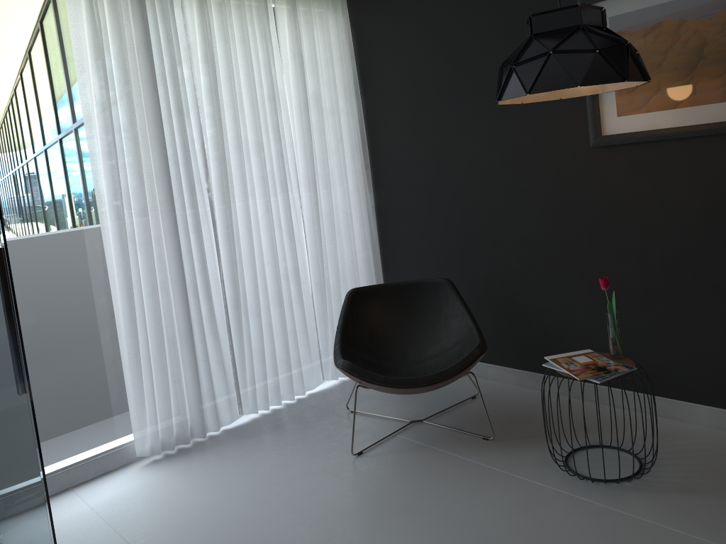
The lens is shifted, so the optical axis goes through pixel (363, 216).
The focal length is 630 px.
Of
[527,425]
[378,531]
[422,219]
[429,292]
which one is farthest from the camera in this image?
[422,219]

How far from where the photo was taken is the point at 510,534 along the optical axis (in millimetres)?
2261

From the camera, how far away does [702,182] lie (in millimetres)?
2750

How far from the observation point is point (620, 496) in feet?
7.92

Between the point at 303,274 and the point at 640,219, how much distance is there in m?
1.96

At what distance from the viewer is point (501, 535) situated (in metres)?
2.26

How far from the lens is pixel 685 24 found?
2.70 meters

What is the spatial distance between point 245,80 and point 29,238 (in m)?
1.44

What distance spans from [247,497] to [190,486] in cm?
34

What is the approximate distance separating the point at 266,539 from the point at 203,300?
1.40 m

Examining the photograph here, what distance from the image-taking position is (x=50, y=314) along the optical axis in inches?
119

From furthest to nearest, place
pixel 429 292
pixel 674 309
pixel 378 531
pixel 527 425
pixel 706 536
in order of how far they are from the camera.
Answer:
1. pixel 429 292
2. pixel 527 425
3. pixel 674 309
4. pixel 378 531
5. pixel 706 536

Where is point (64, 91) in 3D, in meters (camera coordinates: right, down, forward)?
(-1.47, -0.62, 3.09)

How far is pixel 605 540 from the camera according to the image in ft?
7.10

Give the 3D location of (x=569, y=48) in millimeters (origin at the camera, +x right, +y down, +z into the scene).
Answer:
(755, -613, 2288)

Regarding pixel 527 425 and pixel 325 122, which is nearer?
pixel 527 425

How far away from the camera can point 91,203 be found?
3167 millimetres

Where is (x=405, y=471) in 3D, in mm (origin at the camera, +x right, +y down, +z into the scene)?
(189, 1144, 2805)

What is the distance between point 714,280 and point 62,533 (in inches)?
118

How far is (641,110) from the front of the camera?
2891mm

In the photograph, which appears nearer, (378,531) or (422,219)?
(378,531)

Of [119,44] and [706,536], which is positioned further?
[119,44]

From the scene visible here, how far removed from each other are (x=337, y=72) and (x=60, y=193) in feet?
6.14
